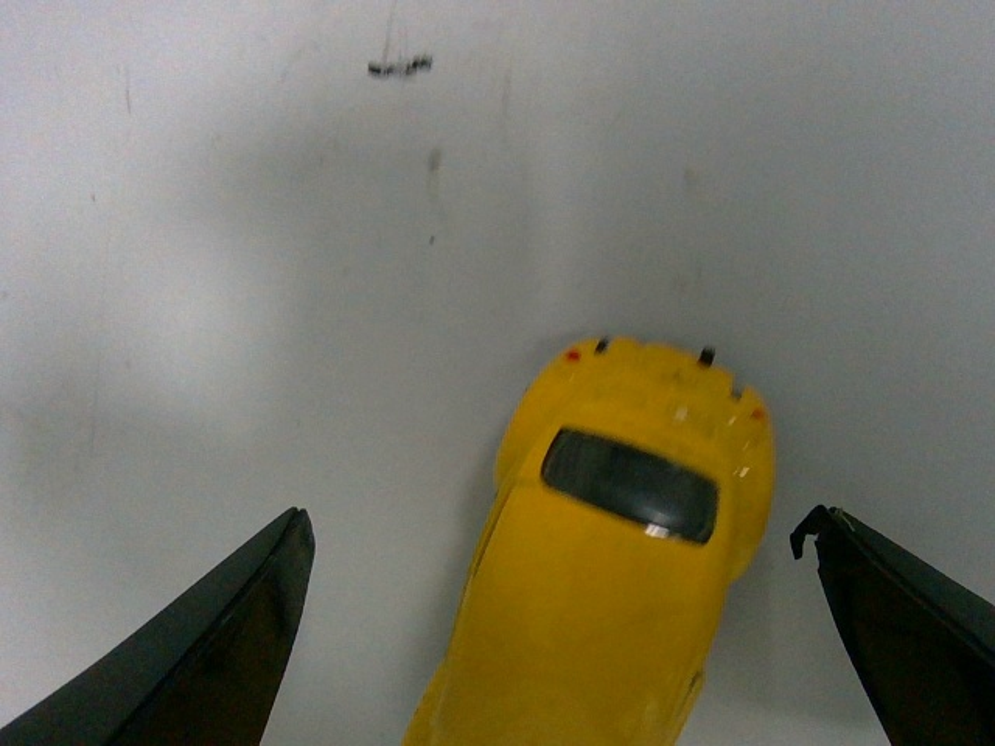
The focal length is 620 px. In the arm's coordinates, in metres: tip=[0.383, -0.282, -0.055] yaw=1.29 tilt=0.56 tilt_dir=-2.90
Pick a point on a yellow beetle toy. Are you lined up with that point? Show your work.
Yellow beetle toy: at (622, 591)
Going straight down, the gripper lands at: (551, 512)
Offset right in the image ~ 0.013 m
Offset up in the image ~ -0.006 m
Image right, in the arm's axes = (cos(yaw), sin(yaw)) = (cos(1.29), sin(1.29)) = (0.277, 0.961)
Image up, in the arm's axes = (-sin(yaw), cos(yaw)) = (-0.961, 0.277)
Move = offset right * image right + offset up * image up = 0.013 * (0.277, 0.961) + (-0.006) * (-0.961, 0.277) = (0.009, 0.011) m
Goal = tip + move = (0.383, -0.282) + (0.009, 0.011) = (0.392, -0.271) m
Length of the move = sqrt(0.009**2 + 0.011**2) = 0.014 m
Lined up (within 0.02 m)? 0.014 < 0.02, so yes
